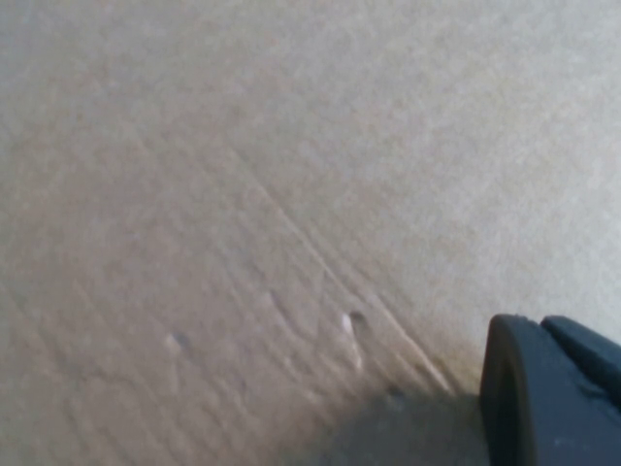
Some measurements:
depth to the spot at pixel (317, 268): 14.7 cm
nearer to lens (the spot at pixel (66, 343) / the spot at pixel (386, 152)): the spot at pixel (66, 343)
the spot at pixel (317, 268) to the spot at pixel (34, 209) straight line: 7.1 cm
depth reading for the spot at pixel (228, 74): 17.9 cm
